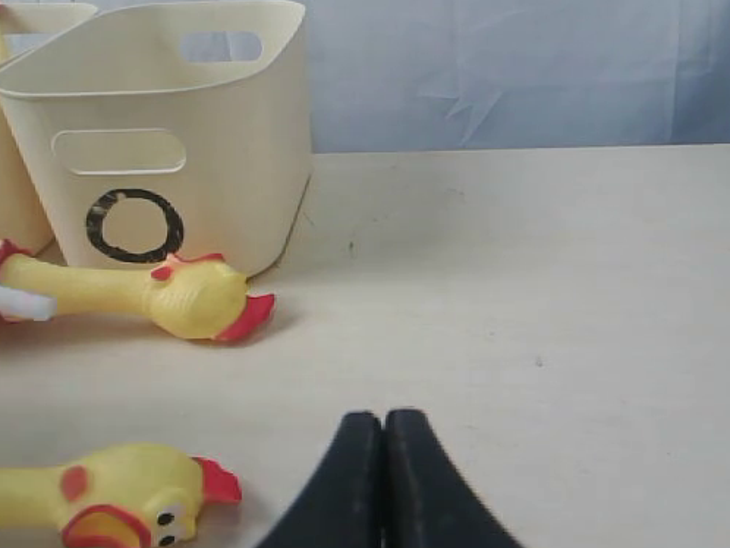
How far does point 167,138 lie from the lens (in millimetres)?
453

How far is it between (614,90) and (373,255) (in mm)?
386

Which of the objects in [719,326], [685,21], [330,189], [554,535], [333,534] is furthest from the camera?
[685,21]

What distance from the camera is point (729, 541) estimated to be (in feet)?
1.008

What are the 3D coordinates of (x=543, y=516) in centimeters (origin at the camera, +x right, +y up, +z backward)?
(8.0, -10.9, -32.5)

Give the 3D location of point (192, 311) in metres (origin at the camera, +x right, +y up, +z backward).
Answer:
(-0.103, -0.022, -0.437)

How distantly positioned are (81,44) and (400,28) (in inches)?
12.97

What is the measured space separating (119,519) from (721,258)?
41.1 cm

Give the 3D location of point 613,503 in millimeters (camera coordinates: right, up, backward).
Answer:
(113, -104, -328)

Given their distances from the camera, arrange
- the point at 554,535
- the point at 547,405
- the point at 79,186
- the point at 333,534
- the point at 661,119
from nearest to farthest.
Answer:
the point at 333,534, the point at 554,535, the point at 547,405, the point at 79,186, the point at 661,119

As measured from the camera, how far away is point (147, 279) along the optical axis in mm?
449

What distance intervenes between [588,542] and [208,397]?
21.4 centimetres

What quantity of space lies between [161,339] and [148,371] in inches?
1.22

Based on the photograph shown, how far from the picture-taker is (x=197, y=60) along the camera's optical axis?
72.5 cm

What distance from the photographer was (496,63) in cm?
76.4

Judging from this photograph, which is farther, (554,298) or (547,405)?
(554,298)

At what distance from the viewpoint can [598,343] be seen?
0.426 metres

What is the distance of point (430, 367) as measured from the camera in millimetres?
418

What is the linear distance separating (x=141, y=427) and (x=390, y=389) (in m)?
0.136

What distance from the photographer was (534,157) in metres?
0.664

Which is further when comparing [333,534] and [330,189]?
[330,189]

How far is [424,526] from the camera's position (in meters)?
0.081

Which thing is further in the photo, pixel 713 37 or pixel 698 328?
pixel 713 37
